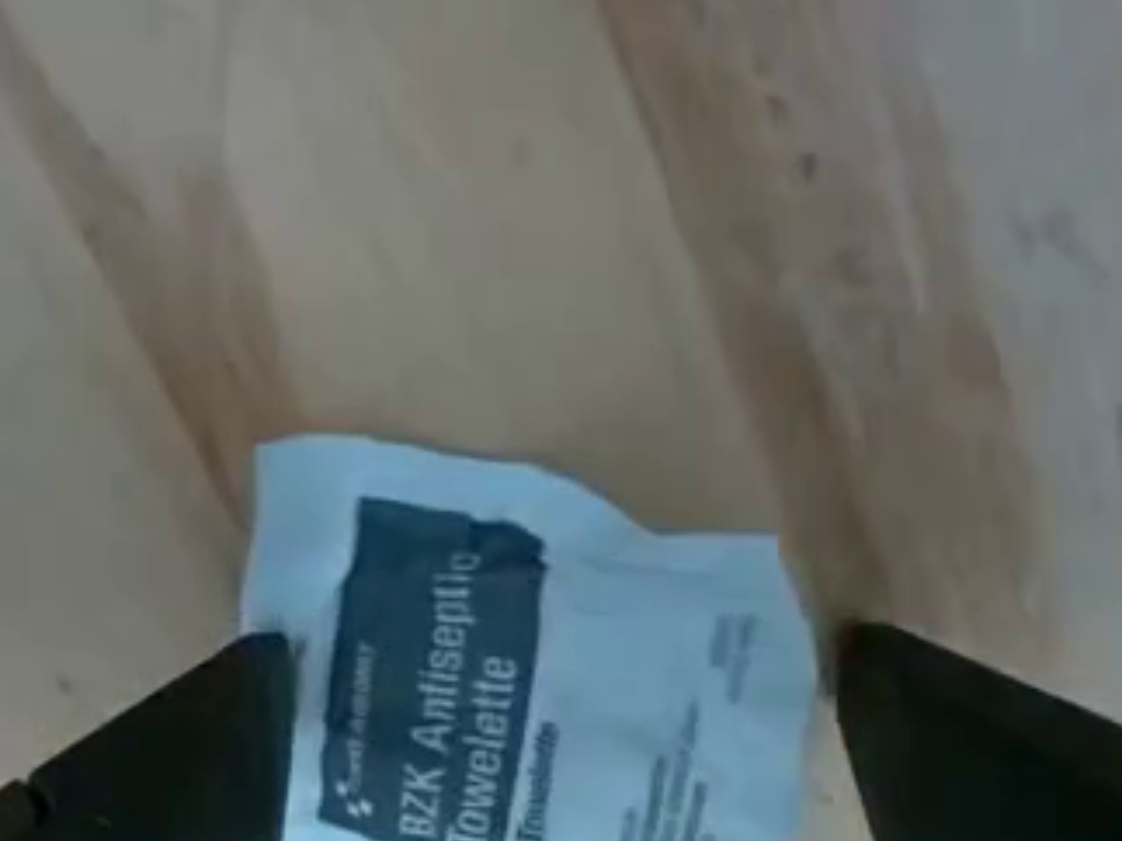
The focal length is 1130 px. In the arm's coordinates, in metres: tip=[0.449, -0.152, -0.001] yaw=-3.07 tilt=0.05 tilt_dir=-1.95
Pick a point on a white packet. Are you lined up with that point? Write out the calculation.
White packet: at (557, 662)
Where the gripper would land: (558, 665)
Gap right in the picture ≈ -0.001 m
Gap up in the picture ≈ 0.003 m
Picture right, in the arm's axes = (cos(yaw), sin(yaw)) = (cos(-3.07), sin(-3.07)) = (-0.997, -0.072)
Picture up, in the arm's axes = (-sin(yaw), cos(yaw)) = (0.072, -0.997)
Move = gap right × picture right + gap up × picture up = -0.001 × (-0.997, -0.072) + 0.003 × (0.072, -0.997) = (0.001, -0.003) m
Target = tip + move = (0.449, -0.152) + (0.001, -0.003) = (0.450, -0.155) m
Length of the move = √(0.001² + (-0.003)²) = 0.003 m
Lined up (within 0.02 m)? 0.003 < 0.02, so yes
